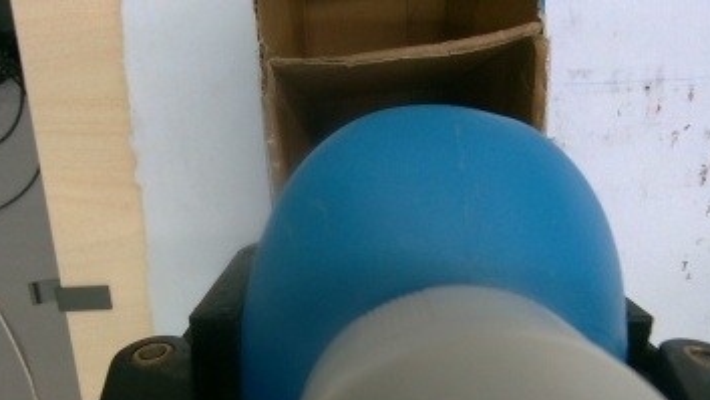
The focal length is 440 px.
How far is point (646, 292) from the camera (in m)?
0.349
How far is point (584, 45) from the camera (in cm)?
30.4
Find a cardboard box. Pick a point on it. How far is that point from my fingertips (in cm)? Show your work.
Where the fingertips would meet: pixel (393, 270), depth ≈ 11.4 cm
Cardboard box: pixel (467, 57), depth ≈ 16.4 cm
Forward = object depth − fingertip depth = 16.4 − 11.4 = 5.0 cm
Right of the fingertips ≈ 3.2 cm
Down from the fingertips ≈ -7.7 cm
Total distance = √(forward² + right² + down²) = √(5.0² + 3.2² + (-7.7)²) = 9.7 cm
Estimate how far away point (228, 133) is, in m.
0.326
